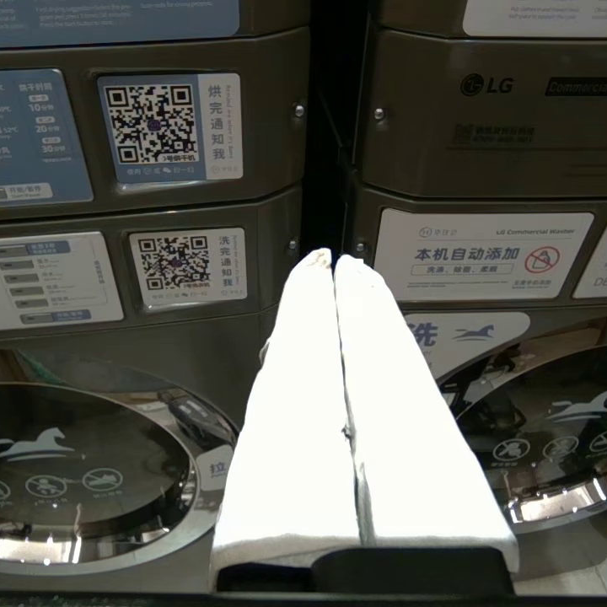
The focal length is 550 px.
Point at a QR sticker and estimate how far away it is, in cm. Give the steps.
Position in the image: (152, 108)
Edge pixels: (112, 126), (195, 122)
Size in pixels = √((195 - 112)² + (126 - 122)²) = 83 px
True size ≈ 6.2 cm
Distance from the camera = focal length × true size / size in pixels = 550 × 6.2 / 83 = 41.1 cm
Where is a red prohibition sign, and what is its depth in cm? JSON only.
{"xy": [541, 260], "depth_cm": 53.9}
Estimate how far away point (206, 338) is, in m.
0.590
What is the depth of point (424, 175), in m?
0.467
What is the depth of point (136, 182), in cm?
44.6
